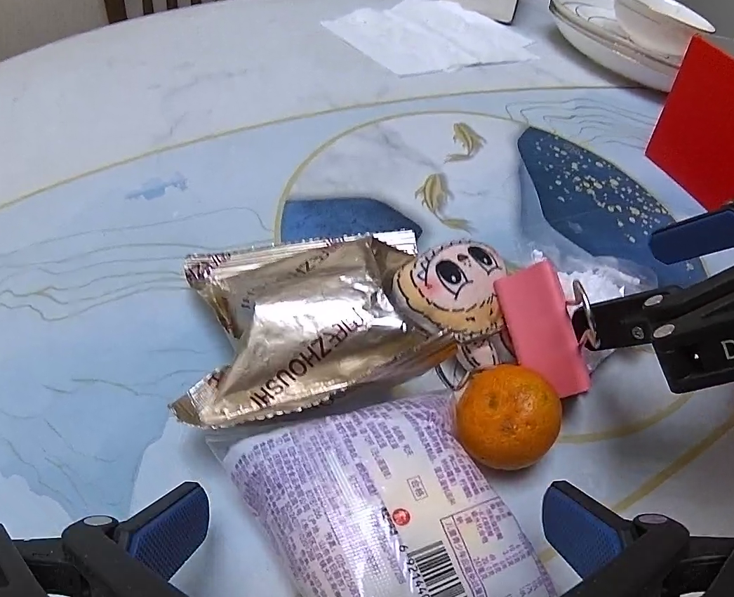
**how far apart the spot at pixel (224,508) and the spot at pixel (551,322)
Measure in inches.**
~5.3 inches

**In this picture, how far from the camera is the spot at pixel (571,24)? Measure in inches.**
~17.1 inches

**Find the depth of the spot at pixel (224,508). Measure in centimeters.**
~16.6 centimeters

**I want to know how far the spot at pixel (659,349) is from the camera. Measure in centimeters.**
~13.7 centimeters

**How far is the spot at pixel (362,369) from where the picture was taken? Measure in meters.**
~0.168 meters

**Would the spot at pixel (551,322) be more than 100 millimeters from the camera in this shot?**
Yes

